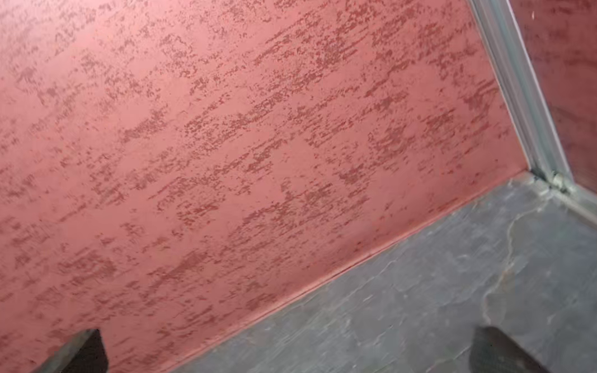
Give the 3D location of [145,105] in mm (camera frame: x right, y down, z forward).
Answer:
(-202, -100, 482)

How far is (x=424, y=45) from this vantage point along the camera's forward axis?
0.490 m

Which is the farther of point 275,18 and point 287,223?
point 287,223

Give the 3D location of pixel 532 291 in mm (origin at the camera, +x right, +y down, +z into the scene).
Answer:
(237, 97, 408)

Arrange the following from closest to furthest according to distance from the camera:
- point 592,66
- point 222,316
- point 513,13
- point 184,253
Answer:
point 592,66 < point 513,13 < point 184,253 < point 222,316

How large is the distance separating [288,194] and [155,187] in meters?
0.188

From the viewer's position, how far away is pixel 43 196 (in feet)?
1.702

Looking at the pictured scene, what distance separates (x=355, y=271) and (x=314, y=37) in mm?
316

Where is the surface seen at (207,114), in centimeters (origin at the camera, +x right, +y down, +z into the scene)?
(-12.2, -9.2, 49.4)

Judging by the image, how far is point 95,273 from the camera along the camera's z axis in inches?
22.65

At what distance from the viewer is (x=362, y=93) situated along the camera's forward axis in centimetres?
50.5

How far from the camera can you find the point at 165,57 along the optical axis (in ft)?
1.510

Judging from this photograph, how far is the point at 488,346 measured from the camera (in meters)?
0.094

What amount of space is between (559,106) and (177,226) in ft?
1.755

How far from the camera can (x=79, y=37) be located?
44.0cm

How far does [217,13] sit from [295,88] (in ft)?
0.434

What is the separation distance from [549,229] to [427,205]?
0.527 feet

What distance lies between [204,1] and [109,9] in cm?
11.6

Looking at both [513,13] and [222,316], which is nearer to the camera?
[513,13]

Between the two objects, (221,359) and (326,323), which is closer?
(326,323)

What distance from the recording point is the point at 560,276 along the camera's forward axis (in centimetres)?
40.4

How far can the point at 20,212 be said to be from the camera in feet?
1.723

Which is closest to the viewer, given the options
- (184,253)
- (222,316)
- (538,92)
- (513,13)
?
(513,13)
